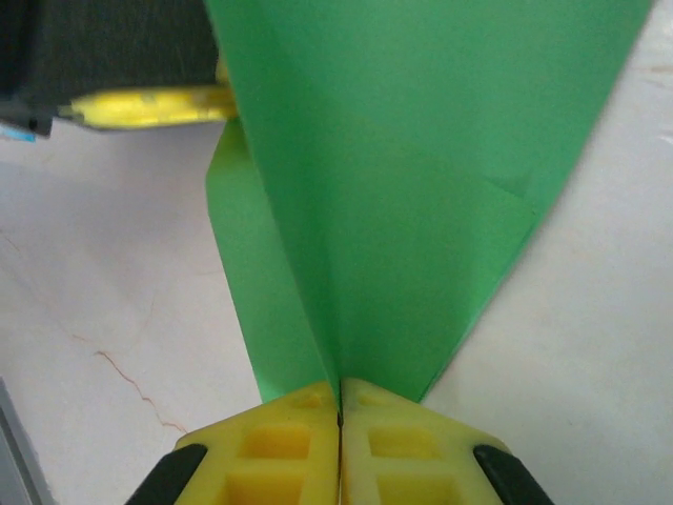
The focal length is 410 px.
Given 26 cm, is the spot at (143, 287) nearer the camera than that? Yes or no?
Yes
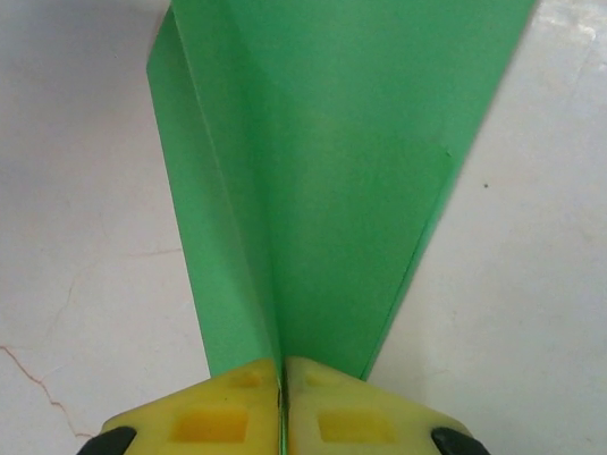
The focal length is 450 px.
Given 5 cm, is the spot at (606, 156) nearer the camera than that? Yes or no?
No
